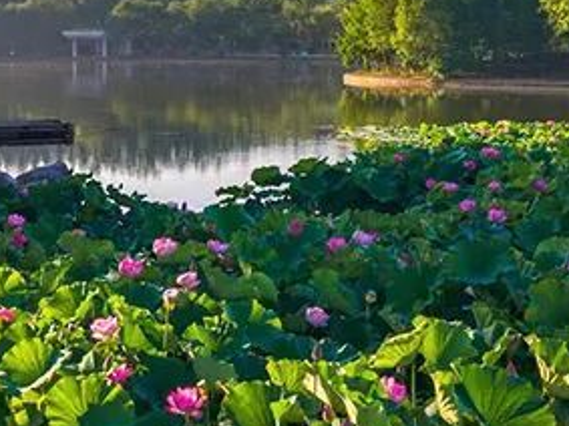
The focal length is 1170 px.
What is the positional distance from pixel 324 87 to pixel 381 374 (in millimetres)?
59001

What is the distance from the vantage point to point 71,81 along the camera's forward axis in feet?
212

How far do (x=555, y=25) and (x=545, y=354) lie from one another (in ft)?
198

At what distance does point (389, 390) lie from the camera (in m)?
2.77

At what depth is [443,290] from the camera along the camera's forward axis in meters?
4.43

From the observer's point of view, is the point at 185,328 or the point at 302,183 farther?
the point at 302,183

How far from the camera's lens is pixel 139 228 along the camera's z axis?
650cm

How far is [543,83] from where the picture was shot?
194 ft

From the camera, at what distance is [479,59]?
64.2 m

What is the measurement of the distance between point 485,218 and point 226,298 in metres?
2.83

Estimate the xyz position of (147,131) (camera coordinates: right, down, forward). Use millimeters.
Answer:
(-3724, -2213, 31480)

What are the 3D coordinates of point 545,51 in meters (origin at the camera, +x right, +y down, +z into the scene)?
(13.97, -8.85, 65.80)

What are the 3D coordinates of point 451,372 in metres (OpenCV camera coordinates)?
(0.38, 0.38, 2.86)

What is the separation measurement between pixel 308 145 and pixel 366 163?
61.6ft

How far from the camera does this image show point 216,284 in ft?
13.1

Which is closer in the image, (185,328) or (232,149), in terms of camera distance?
(185,328)

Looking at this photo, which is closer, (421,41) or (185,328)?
(185,328)

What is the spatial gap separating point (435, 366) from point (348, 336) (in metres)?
1.09

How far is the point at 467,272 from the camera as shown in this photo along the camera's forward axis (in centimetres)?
436

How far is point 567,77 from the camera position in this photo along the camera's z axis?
202 ft

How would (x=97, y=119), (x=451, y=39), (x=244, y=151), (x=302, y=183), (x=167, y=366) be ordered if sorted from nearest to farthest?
(x=167, y=366)
(x=302, y=183)
(x=244, y=151)
(x=97, y=119)
(x=451, y=39)

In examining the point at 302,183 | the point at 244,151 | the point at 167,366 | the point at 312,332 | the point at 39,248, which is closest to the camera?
the point at 167,366

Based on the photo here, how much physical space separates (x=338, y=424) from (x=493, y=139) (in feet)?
37.7
